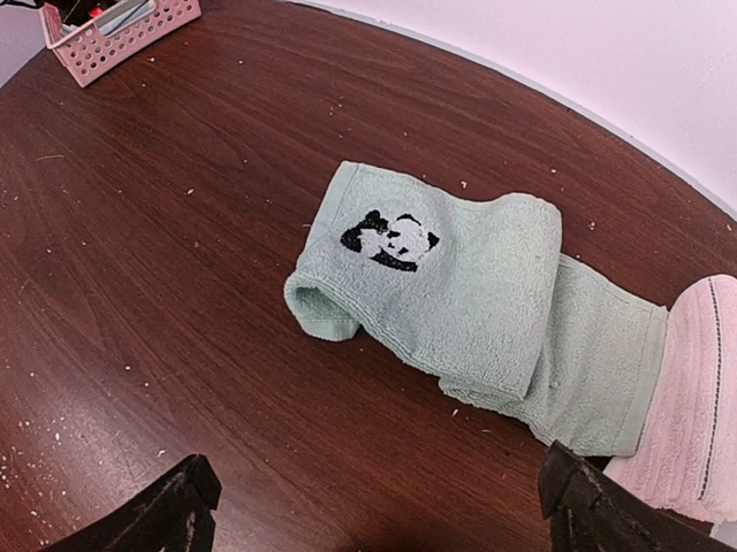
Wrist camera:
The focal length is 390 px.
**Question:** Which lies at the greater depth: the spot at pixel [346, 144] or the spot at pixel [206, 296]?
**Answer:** The spot at pixel [346, 144], it's more distant.

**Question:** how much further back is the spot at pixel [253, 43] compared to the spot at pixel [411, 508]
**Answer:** My estimate is 0.180 meters.

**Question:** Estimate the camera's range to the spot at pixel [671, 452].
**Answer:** That's 0.154 meters.

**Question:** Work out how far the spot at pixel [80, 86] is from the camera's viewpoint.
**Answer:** Somewhere near 0.379 meters.

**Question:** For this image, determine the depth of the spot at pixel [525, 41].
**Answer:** I'd say 0.344 meters.

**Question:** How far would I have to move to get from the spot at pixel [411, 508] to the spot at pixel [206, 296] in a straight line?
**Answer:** Close to 0.198 meters.

